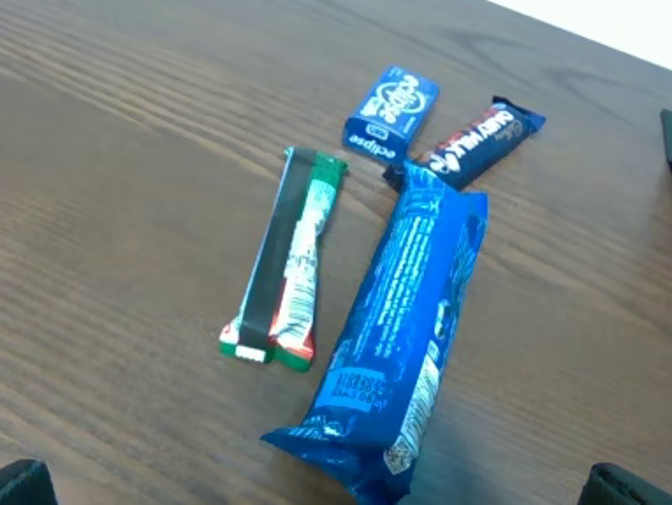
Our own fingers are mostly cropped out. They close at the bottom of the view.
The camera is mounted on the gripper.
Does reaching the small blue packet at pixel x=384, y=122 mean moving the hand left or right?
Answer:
Right.
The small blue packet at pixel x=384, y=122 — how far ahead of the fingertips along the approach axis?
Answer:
10.8 in.
